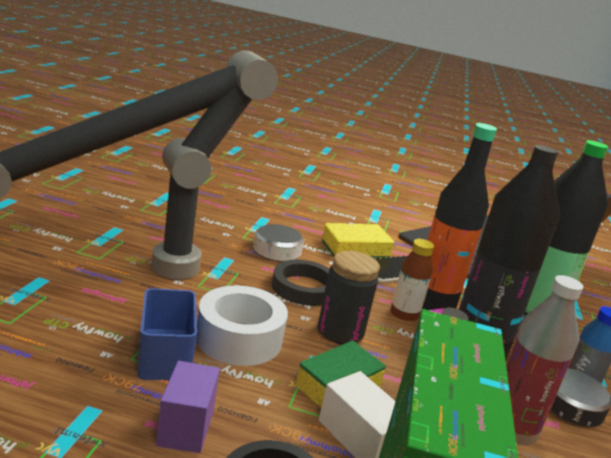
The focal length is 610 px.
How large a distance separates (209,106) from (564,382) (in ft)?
2.00

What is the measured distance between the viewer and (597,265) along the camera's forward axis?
1.27 metres

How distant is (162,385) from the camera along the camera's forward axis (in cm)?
70.6

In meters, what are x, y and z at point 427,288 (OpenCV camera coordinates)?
(0.185, 0.091, 0.919)

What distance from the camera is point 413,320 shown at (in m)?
0.93

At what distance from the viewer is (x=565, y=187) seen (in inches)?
34.07

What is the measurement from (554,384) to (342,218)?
0.65 meters

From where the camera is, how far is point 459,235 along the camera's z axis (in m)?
0.91

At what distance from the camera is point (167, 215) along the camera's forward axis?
90.3 cm

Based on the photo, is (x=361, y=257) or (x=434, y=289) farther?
(x=434, y=289)

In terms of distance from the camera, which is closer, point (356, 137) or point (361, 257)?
point (361, 257)

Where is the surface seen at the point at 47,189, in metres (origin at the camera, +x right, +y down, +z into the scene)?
(-0.473, -0.073, 1.141)

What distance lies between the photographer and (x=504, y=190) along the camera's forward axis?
0.79m

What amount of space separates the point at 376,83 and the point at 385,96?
11.98 inches

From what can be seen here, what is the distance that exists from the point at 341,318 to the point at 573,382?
0.32 metres

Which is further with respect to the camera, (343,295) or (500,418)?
(343,295)

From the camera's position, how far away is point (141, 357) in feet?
2.29
